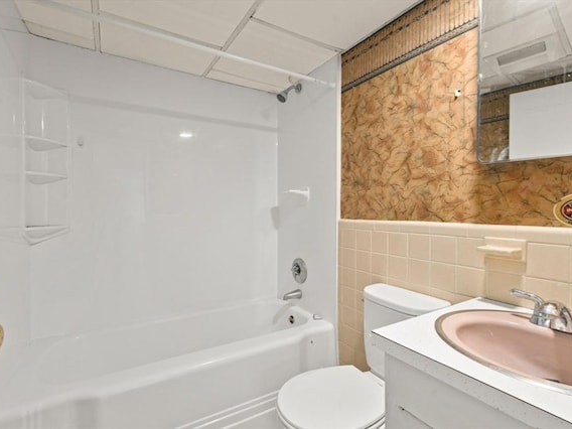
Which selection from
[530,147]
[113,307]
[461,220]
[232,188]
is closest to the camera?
[530,147]

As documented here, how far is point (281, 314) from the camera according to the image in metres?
2.23

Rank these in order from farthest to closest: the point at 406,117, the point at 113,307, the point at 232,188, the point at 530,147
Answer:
the point at 232,188 > the point at 113,307 > the point at 406,117 > the point at 530,147

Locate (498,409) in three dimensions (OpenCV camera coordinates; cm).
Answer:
(41, 37, 55)

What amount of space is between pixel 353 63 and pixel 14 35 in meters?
1.68

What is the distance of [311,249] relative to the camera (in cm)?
202

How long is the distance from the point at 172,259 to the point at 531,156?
2.00 metres

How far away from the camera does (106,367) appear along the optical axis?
1.73 meters

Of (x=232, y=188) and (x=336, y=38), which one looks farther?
(x=232, y=188)

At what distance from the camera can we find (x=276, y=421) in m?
1.49

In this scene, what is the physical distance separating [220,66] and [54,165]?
3.76 feet

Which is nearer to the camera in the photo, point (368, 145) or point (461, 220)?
point (461, 220)

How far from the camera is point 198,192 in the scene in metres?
2.12

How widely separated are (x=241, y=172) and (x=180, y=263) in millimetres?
809

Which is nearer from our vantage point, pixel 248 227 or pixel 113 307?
pixel 113 307

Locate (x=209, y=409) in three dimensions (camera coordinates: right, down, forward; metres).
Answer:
(-0.34, 0.87, 1.31)

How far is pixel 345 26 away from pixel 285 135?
95 cm

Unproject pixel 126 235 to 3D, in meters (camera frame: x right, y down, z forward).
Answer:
(-1.03, 0.13, 1.90)

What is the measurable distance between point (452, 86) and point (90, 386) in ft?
6.14

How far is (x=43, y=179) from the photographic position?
1576 millimetres

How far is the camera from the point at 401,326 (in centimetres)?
83

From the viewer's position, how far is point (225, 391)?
1344 millimetres

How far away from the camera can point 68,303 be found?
68.1 inches
